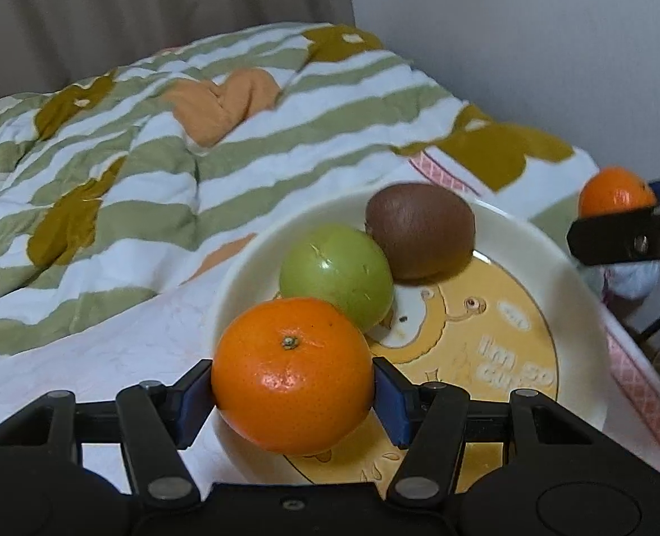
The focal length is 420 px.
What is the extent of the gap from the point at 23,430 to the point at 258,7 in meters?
1.37

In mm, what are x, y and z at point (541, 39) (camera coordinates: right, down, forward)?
(400, -418, 619)

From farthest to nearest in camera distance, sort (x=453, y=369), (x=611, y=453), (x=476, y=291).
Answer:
(x=476, y=291), (x=453, y=369), (x=611, y=453)

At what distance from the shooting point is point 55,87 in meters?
0.96

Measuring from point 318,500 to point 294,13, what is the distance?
4.651 ft

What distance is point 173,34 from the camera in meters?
1.04

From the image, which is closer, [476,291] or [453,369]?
[453,369]

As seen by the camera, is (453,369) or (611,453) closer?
(611,453)

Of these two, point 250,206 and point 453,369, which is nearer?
point 453,369

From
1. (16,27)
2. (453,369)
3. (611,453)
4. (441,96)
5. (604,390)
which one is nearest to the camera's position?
(611,453)

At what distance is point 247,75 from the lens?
2.412 feet

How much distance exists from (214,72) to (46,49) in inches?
23.16

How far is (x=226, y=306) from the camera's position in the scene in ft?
0.66

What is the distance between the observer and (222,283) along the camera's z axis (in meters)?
0.21

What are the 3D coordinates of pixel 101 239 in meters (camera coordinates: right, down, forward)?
(-0.286, -0.037, 0.473)

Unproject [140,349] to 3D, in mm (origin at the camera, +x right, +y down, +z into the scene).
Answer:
(-110, 48, 224)

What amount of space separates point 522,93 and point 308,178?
19.94 inches

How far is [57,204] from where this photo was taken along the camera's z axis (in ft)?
1.89

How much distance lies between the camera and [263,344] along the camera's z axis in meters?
0.13

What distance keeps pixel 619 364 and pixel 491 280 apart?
0.10 meters

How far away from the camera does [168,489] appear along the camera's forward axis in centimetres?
5.9

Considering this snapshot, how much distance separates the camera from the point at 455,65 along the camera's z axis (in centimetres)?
86.8

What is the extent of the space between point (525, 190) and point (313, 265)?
1.112ft
